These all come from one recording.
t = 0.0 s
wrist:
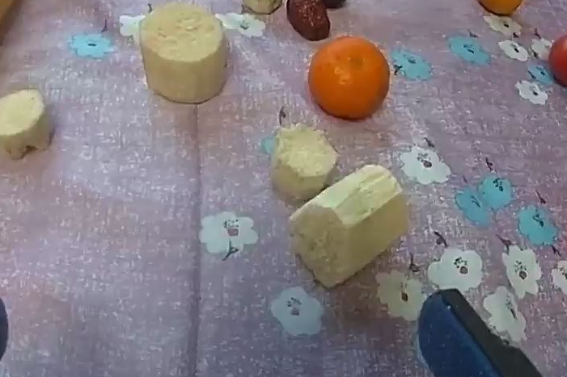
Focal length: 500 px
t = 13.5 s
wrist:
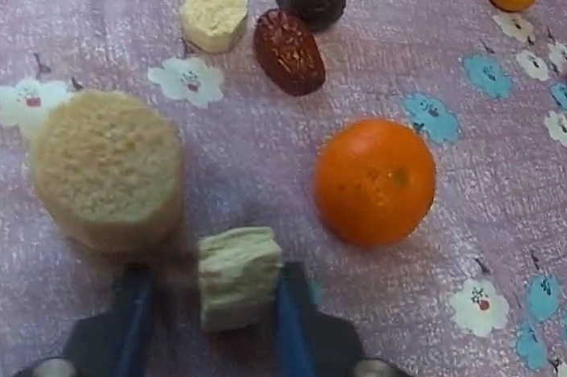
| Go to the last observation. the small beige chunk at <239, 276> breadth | 20 mm |
